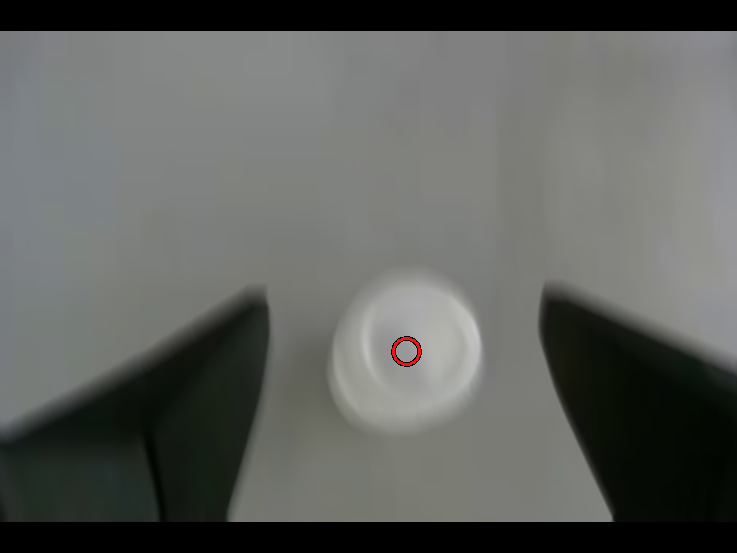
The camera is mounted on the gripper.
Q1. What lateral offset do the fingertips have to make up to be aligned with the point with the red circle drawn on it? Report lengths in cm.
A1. left by 0.3 centimetres

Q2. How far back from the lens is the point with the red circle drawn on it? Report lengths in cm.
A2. 10.3 centimetres

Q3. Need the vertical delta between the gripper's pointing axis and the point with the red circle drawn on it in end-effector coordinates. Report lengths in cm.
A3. down by 0.3 centimetres

